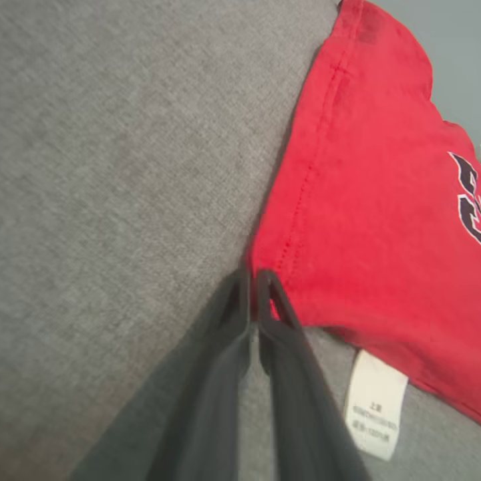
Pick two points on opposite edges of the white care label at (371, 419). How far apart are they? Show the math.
True size: about 3.2 cm
Endpoints: (365, 452), (383, 362)
Size in pixels = sqrt((383 - 365)^2 + (452 - 362)^2) = 92 px
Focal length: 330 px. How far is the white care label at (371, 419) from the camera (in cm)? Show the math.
Depth = focal length * true size / size in pixels = 330 * 3.2 / 92 = 11.5 cm
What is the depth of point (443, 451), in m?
0.133
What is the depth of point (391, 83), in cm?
21.6
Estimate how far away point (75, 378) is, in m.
0.074
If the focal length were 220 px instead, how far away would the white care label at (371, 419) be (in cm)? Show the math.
Depth = focal length * true size / size in pixels = 220 * 3.2 / 92 = 7.7 cm
